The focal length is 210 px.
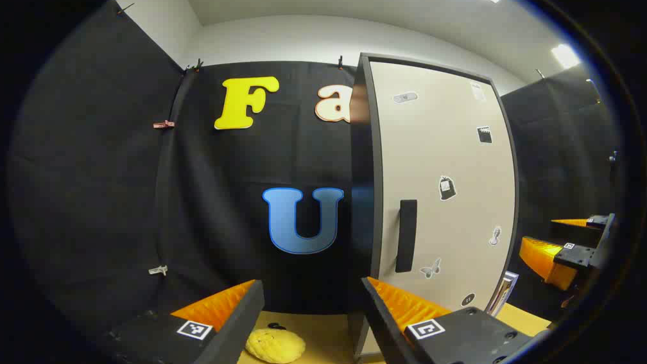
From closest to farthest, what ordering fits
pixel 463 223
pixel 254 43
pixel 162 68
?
pixel 463 223
pixel 162 68
pixel 254 43

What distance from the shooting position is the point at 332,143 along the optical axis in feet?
2.620

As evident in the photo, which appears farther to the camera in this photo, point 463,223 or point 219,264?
point 219,264

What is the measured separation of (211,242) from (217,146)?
0.440 m

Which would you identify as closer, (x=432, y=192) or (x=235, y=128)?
(x=432, y=192)

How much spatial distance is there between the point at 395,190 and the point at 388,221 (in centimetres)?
6.3

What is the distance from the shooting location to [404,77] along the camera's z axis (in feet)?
1.202

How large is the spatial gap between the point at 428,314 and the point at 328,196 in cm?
68.7

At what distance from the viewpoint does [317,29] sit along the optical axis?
882 millimetres

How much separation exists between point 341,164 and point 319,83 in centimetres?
44.1

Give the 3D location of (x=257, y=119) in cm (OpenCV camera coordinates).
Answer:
(-26.6, -29.0, 77.2)

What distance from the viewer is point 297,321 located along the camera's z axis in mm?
643

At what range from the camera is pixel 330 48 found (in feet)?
2.906

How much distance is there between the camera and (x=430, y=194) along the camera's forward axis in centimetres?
33.9

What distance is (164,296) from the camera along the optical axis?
531 mm

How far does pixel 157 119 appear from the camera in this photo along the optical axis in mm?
618

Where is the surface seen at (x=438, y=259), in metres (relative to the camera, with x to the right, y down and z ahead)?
(0.226, 0.169, 0.328)
